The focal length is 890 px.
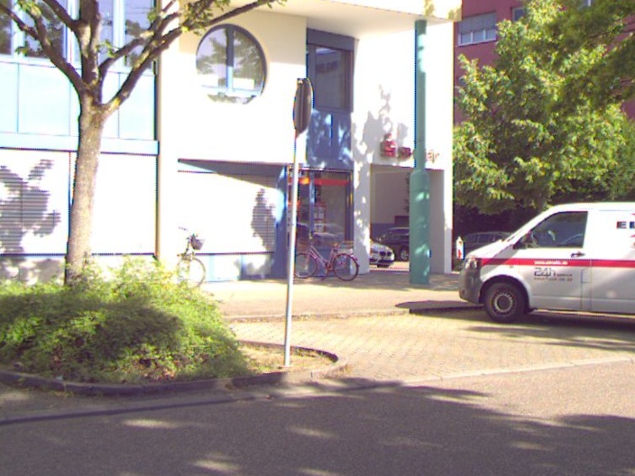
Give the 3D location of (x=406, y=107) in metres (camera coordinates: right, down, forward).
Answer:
(2.59, -3.71, 26.19)

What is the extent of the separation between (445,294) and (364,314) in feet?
10.9

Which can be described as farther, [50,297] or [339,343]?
[339,343]

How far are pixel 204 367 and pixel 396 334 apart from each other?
416cm

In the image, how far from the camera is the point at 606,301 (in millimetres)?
13996

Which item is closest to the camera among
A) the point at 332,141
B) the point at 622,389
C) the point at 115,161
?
the point at 622,389

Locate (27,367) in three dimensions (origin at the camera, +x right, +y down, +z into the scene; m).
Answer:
(-2.87, 1.23, 8.73)

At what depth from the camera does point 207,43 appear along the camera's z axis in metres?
21.0

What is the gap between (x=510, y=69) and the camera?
1243 inches

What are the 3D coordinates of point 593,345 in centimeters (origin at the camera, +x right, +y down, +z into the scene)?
(350, 132, 1148)

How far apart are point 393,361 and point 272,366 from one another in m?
1.60

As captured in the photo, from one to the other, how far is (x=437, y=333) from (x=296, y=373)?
3591 mm

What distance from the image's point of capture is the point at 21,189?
657 inches

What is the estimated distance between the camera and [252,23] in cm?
2113

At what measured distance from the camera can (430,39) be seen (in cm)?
2685

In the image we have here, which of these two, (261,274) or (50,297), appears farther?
(261,274)

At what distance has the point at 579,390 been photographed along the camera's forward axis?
8.43 m

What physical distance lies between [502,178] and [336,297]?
1738 centimetres

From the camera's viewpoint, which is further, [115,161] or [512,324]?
[115,161]

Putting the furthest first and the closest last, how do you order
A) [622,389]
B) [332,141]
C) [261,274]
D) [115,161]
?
[332,141] → [261,274] → [115,161] → [622,389]

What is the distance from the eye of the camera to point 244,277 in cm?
2047

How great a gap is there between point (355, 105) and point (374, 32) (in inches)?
86.5

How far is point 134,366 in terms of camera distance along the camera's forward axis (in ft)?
28.9
